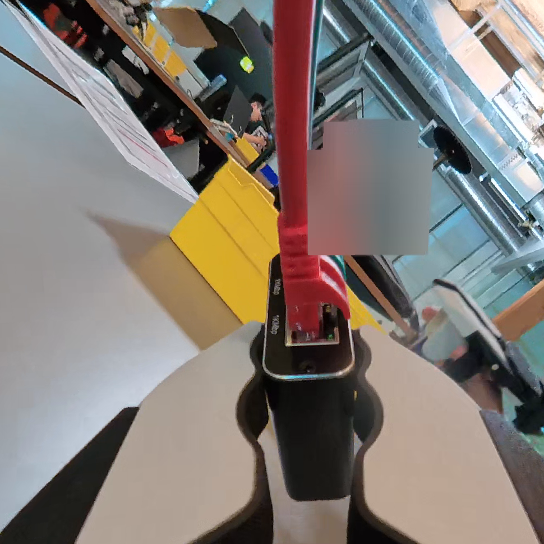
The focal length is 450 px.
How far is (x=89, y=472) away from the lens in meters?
0.077

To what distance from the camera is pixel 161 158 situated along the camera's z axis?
2.582ft

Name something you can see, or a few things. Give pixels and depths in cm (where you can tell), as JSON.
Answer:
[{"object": "red cord", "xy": [296, 55]}, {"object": "black switch", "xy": [309, 410], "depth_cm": 10.6}]

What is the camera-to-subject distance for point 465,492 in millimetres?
66

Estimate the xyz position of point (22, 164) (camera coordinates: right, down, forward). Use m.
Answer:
(-0.165, -0.066, 0.347)

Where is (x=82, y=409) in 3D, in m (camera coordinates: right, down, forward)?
(-0.081, 0.062, 0.197)

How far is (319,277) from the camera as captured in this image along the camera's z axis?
10.4cm

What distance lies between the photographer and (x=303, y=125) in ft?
0.300

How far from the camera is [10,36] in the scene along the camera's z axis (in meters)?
0.581

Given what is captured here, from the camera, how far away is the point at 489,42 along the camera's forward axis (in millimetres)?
4986

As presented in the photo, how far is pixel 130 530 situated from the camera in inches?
2.56
